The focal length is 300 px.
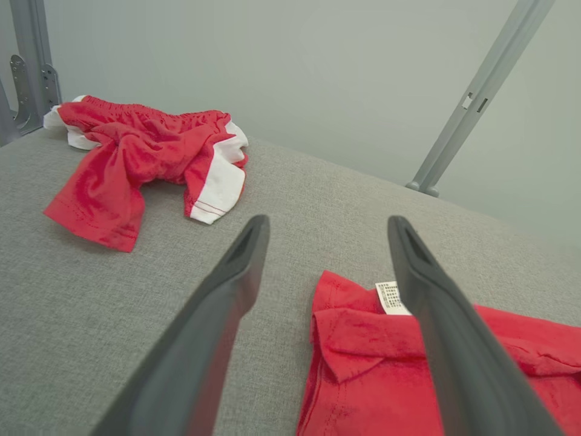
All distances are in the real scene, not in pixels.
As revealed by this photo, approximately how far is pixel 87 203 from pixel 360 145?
63.9 cm

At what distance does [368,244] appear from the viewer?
0.321m

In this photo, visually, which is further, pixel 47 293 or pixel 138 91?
pixel 138 91

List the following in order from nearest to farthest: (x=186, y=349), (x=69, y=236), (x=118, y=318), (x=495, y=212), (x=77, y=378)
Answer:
(x=186, y=349), (x=77, y=378), (x=118, y=318), (x=69, y=236), (x=495, y=212)

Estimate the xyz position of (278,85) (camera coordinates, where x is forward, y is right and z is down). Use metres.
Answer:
(0.694, -0.029, -0.313)

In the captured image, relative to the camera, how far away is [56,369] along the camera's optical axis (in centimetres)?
18.3

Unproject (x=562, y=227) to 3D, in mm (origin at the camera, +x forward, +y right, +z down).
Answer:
(821, 835, 33)

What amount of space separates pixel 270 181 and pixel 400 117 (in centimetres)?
48.4

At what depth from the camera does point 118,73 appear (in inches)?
28.69

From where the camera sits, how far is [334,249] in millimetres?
302

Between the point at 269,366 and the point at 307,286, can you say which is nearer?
the point at 269,366

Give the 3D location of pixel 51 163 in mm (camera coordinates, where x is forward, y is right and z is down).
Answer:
(311, -240, -55)

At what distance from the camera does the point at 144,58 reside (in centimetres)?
69.8

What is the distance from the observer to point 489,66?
600 mm

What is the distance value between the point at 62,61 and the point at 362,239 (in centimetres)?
84.9

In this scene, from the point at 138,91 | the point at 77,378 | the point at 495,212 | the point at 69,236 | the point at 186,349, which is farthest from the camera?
the point at 495,212

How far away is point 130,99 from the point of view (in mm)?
764

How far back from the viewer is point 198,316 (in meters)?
0.069

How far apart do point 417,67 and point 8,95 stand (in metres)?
1.009

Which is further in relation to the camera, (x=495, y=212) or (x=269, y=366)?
(x=495, y=212)

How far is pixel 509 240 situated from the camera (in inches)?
16.67

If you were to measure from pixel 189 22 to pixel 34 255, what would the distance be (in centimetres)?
60.9

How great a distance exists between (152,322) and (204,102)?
2.136 ft
